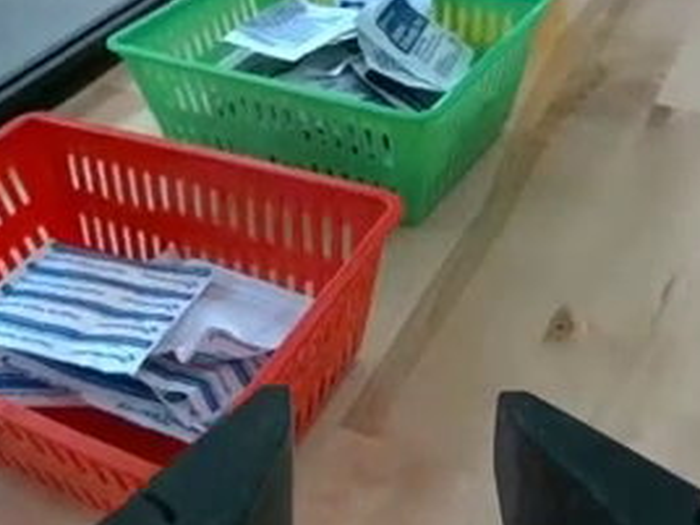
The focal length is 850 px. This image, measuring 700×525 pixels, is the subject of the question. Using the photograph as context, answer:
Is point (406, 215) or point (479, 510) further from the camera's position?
point (406, 215)

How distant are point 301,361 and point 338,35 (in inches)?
6.68

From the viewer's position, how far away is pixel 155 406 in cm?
23.3

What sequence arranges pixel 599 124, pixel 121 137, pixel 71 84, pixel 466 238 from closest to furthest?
pixel 121 137 < pixel 466 238 < pixel 599 124 < pixel 71 84

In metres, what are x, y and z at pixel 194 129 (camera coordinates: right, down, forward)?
(-0.065, -0.055, 0.351)

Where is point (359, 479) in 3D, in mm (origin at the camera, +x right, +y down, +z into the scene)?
(2, 63, 244)

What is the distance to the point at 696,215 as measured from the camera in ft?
1.076

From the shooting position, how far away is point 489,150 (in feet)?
1.225

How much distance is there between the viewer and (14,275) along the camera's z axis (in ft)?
0.878

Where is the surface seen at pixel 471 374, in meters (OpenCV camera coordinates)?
(0.039, 0.036, 0.272)

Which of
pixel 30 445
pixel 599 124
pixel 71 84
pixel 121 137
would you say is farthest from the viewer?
pixel 71 84

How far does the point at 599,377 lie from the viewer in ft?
0.878

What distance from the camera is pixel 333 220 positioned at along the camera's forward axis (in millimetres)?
262

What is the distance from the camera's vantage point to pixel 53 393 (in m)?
0.236

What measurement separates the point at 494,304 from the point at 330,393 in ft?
0.227

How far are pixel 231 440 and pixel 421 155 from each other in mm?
232

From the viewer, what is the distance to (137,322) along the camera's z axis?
0.250 m

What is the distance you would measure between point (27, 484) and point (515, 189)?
215mm

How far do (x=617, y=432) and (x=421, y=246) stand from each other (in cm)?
10.6

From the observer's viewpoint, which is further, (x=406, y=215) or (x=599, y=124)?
(x=599, y=124)

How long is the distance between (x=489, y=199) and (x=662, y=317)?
88 millimetres

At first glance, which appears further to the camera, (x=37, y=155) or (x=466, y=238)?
(x=466, y=238)

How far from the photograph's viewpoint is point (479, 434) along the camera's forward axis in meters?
0.253
